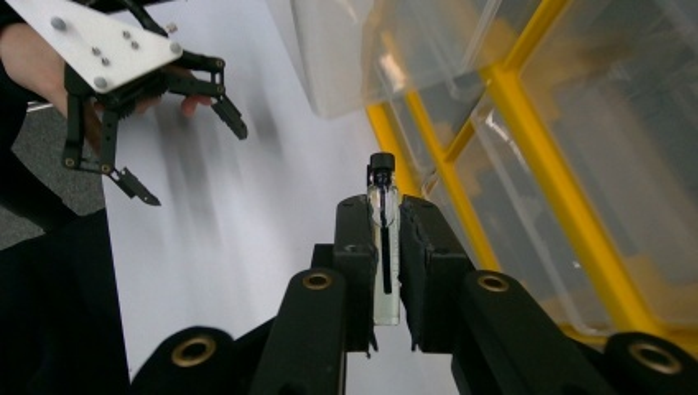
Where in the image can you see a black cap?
[382,163]

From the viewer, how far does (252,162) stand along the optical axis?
1.253 feet

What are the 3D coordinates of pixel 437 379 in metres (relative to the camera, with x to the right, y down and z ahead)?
(0.079, 0.163, 0.317)

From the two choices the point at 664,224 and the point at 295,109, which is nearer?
the point at 664,224

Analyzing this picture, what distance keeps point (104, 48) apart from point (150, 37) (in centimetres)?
2.8

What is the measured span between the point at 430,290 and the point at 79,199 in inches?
50.13

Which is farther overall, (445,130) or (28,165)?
(28,165)

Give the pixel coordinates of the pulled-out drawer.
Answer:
(371,50)

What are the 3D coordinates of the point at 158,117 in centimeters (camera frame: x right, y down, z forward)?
(-21.0, -8.8, 39.5)

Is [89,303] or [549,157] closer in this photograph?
[549,157]

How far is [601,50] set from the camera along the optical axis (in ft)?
0.418

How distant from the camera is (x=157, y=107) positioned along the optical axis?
0.399 m

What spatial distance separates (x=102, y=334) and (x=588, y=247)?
46.4 cm

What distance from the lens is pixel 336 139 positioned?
393 millimetres

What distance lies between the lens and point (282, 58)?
16.76 inches

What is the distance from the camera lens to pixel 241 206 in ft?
1.199

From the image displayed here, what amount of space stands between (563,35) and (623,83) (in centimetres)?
3.0

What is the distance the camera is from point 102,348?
38.7 cm

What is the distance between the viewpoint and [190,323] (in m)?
0.328
